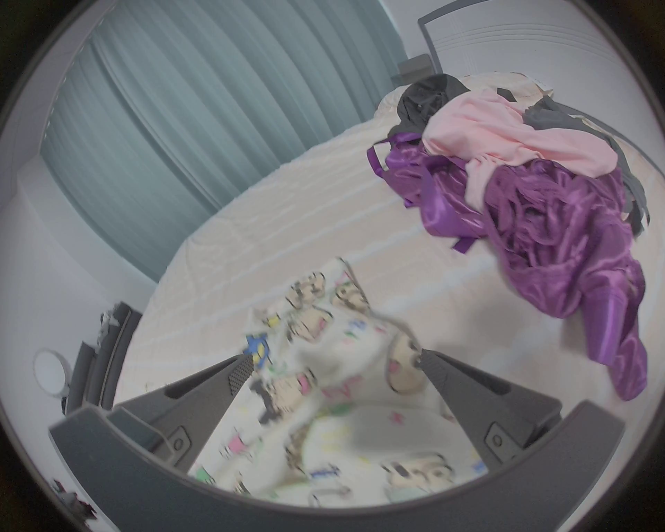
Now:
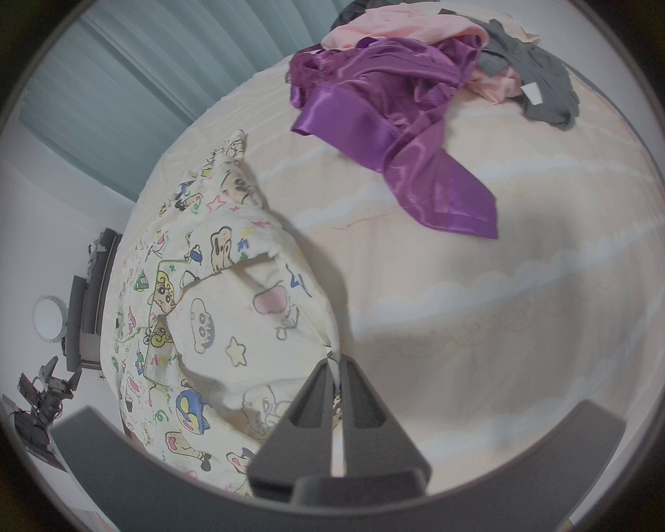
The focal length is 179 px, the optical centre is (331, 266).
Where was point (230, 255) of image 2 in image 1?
moved
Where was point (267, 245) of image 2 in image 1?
moved
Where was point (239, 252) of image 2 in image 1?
moved
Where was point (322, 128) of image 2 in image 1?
moved
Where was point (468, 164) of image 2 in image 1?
out of view
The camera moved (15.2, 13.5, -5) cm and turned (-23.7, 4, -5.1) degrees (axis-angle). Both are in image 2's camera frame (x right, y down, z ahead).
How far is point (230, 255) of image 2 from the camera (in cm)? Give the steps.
In image 1: it moved, so can't triangulate
Depth: about 10.9 cm
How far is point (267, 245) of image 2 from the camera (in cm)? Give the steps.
In image 1: it moved, so can't triangulate
Depth: about 9.7 cm
